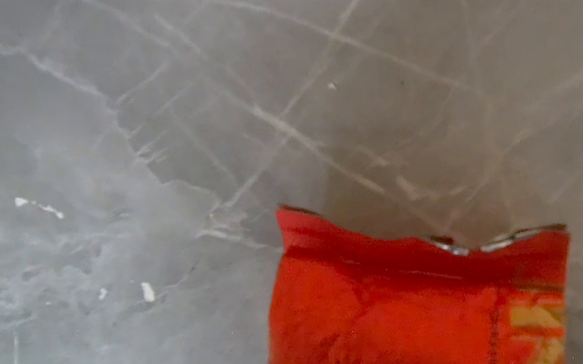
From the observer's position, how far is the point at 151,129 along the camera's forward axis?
118 mm

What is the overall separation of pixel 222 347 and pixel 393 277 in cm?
5.3

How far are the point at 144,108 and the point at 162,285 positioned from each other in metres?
0.038

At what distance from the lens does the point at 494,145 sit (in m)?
0.090

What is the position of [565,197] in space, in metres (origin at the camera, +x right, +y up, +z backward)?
(0.057, -0.003, -0.085)

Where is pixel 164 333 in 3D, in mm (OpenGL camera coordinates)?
(-28, -34, -122)

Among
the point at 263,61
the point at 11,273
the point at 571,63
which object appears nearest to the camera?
the point at 571,63

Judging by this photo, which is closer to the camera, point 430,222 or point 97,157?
point 430,222

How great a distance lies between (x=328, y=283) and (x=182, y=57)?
0.059 m

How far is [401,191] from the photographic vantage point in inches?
3.87

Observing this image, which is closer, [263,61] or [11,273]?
[263,61]

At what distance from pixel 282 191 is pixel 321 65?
1.08 inches

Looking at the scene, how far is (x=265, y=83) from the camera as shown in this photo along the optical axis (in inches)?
4.24

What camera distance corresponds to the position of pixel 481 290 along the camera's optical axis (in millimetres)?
75

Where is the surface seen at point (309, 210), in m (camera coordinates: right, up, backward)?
(0.005, -0.006, -0.106)

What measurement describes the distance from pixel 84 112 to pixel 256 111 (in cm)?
4.0

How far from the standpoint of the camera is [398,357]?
0.078 meters

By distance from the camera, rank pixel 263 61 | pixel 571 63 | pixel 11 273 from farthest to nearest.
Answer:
1. pixel 11 273
2. pixel 263 61
3. pixel 571 63

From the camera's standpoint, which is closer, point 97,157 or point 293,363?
point 293,363

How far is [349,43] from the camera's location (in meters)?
0.100

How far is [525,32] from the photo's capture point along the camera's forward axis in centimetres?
8.7

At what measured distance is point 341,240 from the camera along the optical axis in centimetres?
8.5
